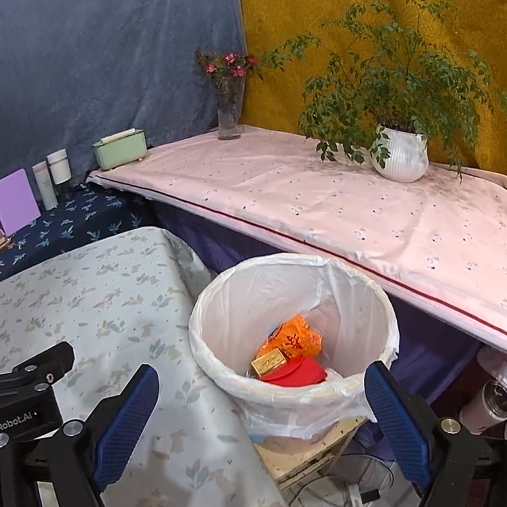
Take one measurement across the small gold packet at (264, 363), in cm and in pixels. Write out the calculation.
Physical span ≈ 6.0 cm
Edge pixels: (252, 371), (282, 354)
Span in the image = √((282 - 252)² + (371 - 354)²) = 34 px
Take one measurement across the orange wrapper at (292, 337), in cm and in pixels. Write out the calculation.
Physical span ≈ 9.2 cm
Edge pixels: (269, 337), (321, 337)
Span in the image = 321 - 269 = 52 px
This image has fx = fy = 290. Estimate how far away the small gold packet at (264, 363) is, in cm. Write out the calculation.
Depth = focal length · physical span / span in the image = 290 · 6.0 / 34 = 51.2 cm
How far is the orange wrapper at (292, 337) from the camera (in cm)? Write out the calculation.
Depth = focal length · physical span / span in the image = 290 · 9.2 / 52 = 51.3 cm
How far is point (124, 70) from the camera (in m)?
0.784
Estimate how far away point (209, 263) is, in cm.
91.7
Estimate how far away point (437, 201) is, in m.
0.555
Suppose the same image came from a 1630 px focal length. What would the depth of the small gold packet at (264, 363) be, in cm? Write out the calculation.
Depth = focal length · physical span / span in the image = 1630 · 6.0 / 34 = 287.6 cm
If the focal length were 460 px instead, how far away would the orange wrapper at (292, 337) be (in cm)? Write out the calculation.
Depth = focal length · physical span / span in the image = 460 · 9.2 / 52 = 81.4 cm
